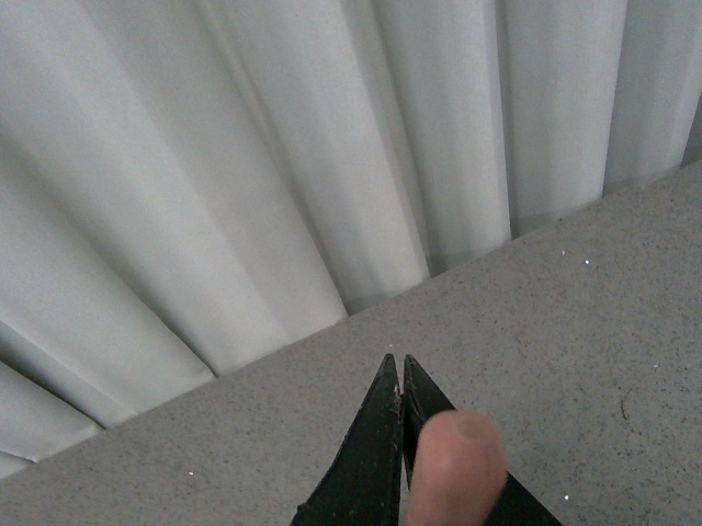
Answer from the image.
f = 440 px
Q1. Estimate how far from the lens pixel <293, 252> is. In centimeters, please. Digits only.
A1. 43.3

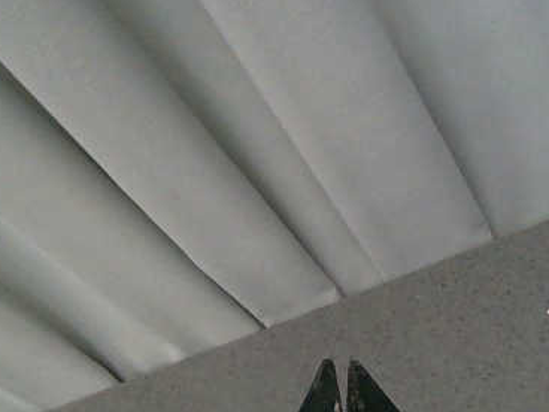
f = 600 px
Q2. Estimate how far from the lens pixel <115, 275> is. In centimeters, please. Digits only.
A2. 50.5

